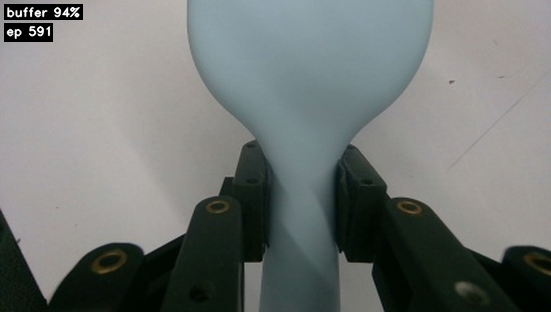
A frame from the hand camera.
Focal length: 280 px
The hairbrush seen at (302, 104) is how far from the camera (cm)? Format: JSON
{"value_cm": 7.1}
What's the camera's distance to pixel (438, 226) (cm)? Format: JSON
{"value_cm": 6.4}
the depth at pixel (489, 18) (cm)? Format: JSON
{"value_cm": 20.4}
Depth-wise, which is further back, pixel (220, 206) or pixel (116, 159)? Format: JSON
{"value": "pixel (116, 159)"}
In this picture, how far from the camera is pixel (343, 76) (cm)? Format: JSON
{"value_cm": 6.9}
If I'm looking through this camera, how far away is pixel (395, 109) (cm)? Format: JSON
{"value_cm": 17.8}
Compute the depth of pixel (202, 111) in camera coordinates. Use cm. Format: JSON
{"value_cm": 18.0}
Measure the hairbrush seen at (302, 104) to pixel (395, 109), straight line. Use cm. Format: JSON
{"value_cm": 12.8}
